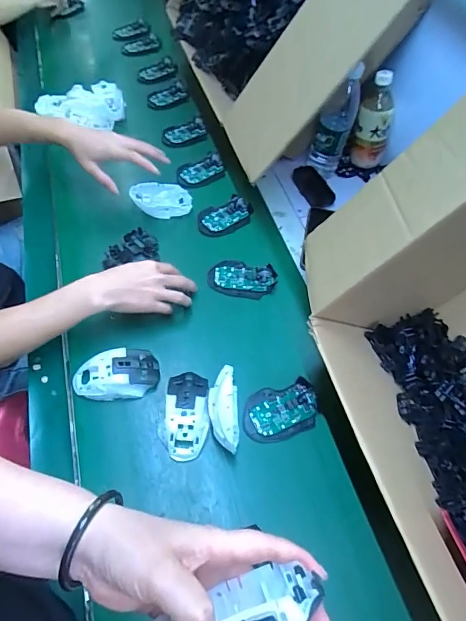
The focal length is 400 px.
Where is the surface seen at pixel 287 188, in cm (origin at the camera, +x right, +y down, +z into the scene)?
(11.5, -25.7, 84.9)

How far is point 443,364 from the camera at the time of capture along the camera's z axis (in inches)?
21.47

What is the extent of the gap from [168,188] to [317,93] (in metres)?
0.32

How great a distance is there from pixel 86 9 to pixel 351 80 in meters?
0.99

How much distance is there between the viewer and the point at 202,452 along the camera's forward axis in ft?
1.73

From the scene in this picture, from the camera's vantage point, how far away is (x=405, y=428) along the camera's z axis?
0.51m

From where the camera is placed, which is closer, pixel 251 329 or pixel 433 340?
pixel 433 340

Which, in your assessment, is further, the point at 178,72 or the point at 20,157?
the point at 178,72

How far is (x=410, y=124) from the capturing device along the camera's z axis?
0.82 metres

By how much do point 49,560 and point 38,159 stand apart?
715 mm

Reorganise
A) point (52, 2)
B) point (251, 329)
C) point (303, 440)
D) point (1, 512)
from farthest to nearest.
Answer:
point (52, 2), point (251, 329), point (303, 440), point (1, 512)

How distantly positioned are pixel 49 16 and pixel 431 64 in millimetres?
1121

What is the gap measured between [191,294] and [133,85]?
68.0cm

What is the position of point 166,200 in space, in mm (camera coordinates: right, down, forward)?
(-129, -214, 780)

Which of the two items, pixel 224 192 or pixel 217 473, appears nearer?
pixel 217 473

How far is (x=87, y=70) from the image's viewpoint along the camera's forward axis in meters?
1.11

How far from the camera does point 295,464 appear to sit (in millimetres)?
538

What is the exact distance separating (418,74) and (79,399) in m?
0.83

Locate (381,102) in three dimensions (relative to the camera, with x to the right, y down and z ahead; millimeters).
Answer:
(295, -415, 800)

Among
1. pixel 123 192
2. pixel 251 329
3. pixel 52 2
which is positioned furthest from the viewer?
pixel 52 2

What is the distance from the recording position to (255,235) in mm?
753

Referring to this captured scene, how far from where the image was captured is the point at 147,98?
998 millimetres

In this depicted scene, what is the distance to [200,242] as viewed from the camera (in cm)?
73.1
